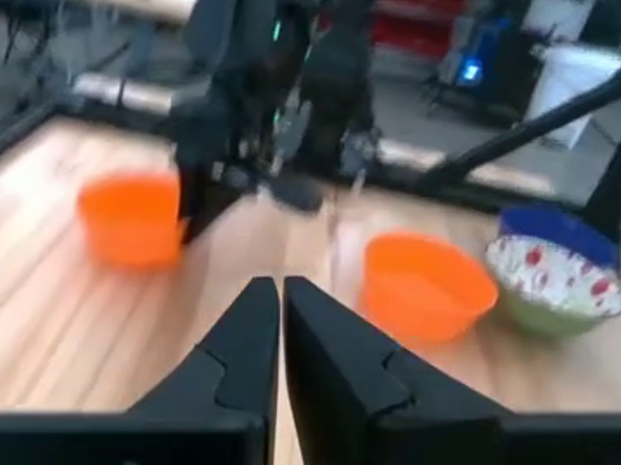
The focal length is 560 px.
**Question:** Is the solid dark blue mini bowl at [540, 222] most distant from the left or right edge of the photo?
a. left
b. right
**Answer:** a. left

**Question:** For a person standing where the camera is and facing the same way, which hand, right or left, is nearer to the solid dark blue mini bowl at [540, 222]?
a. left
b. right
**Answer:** b. right

